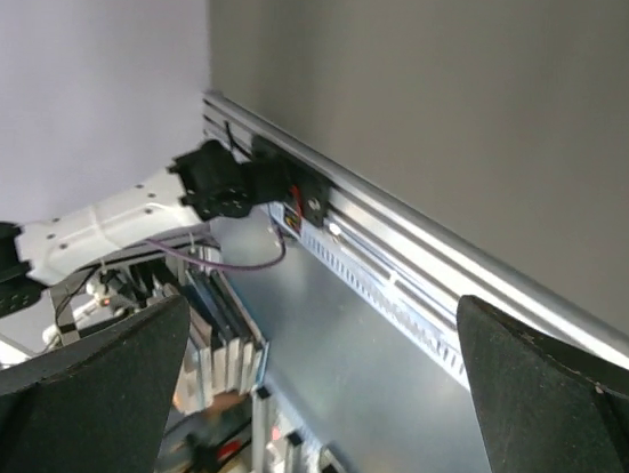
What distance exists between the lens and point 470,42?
0.346 metres

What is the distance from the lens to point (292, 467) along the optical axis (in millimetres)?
817

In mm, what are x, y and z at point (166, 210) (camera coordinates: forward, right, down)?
(531, -173, -30)

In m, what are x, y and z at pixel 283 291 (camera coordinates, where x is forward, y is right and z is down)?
(0.730, -0.049, 0.090)

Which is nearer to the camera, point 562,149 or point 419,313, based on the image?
point 562,149

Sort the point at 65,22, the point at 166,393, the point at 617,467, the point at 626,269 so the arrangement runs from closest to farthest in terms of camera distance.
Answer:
1. the point at 617,467
2. the point at 166,393
3. the point at 626,269
4. the point at 65,22

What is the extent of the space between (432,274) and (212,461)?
311.4cm

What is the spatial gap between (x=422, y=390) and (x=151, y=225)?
14.46 inches

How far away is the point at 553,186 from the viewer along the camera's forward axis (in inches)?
12.45

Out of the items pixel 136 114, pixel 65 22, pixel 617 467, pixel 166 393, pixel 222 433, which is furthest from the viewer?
pixel 222 433

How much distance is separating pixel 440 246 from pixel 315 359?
1.123 feet

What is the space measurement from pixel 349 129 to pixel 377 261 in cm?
15.0

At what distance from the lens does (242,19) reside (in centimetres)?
64.8

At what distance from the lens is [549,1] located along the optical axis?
290 millimetres

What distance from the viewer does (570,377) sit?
0.079 metres

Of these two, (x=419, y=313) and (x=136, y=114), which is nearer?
(x=419, y=313)

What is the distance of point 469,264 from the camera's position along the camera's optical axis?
0.397 m

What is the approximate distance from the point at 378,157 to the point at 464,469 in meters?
0.340

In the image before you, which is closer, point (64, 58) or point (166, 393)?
point (166, 393)

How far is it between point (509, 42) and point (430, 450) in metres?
0.425

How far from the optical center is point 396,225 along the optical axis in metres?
0.468

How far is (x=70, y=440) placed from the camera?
0.082m

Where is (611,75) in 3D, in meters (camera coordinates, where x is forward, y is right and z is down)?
(0.269, 0.185, -0.100)
